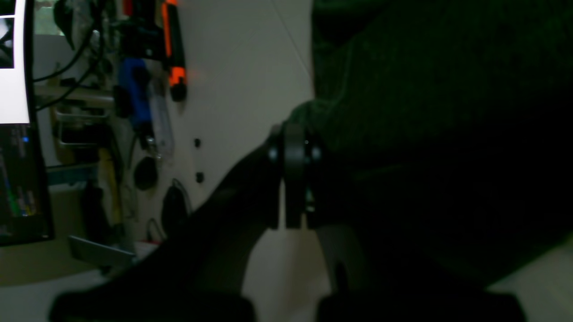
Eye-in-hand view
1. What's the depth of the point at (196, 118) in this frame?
Approximately 36.7 cm.
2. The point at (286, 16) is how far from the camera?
Approximately 20.6 cm.
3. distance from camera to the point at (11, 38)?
Approximately 44.7 cm.
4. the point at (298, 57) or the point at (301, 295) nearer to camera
The point at (298, 57).
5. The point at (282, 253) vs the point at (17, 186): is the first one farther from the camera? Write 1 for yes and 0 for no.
0
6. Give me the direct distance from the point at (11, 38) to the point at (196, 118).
Approximately 43.2 cm.
